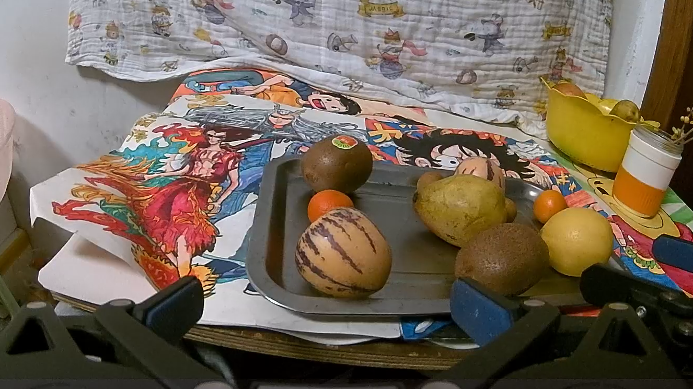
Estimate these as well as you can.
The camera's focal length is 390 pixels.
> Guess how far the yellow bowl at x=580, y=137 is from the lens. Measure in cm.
47.6
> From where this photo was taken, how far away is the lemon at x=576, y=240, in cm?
24.1
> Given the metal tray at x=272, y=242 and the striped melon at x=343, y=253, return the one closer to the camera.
striped melon
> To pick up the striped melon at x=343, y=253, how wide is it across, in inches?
2.0
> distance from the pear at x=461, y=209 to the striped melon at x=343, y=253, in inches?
4.4
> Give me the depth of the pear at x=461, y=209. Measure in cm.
26.5
